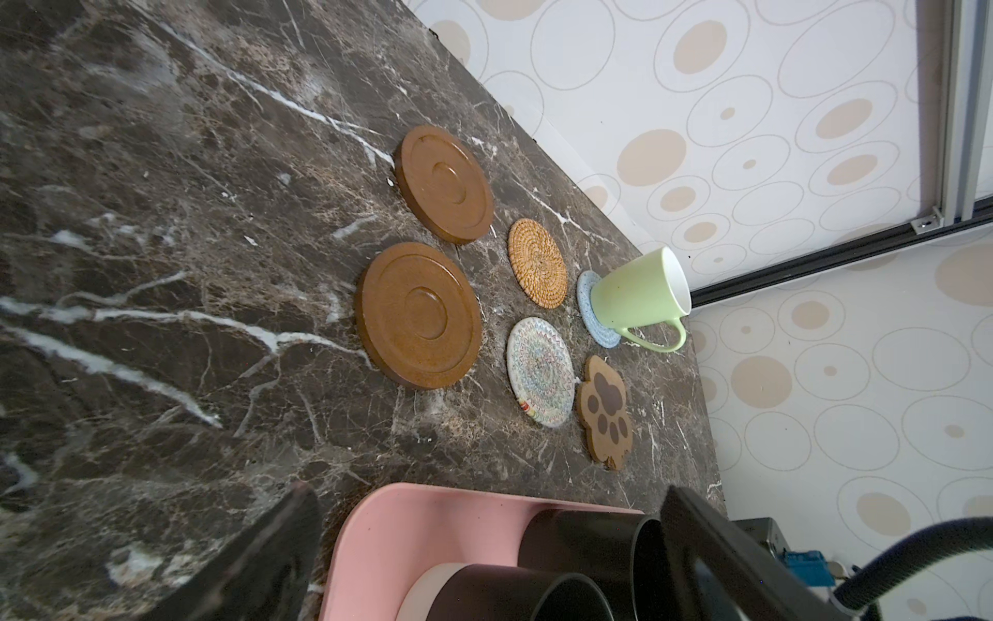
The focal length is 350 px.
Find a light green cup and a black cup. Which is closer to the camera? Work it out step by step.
Light green cup: pixel (643, 294), depth ≈ 41.4 cm
Black cup: pixel (487, 591), depth ≈ 17.5 cm
Compare the depths: 17.5 < 41.4
Closer: black cup
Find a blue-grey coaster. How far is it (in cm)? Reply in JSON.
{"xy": [601, 333], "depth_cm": 47.4}
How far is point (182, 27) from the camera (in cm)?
21.2
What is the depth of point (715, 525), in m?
0.08
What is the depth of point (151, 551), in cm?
14.7
